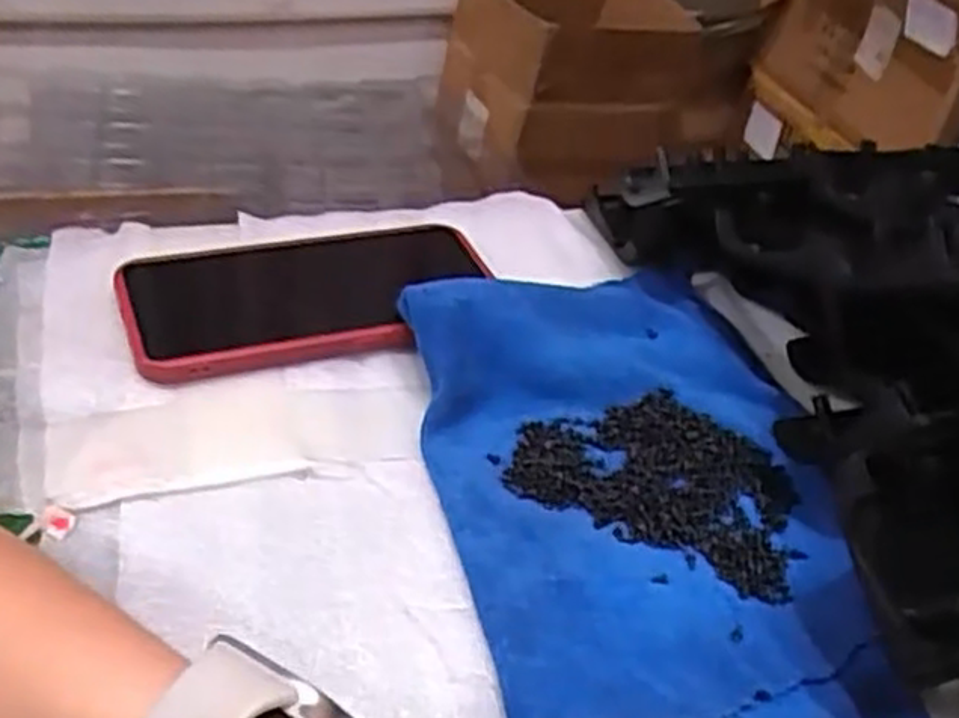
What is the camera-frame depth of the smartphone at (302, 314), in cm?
45.2
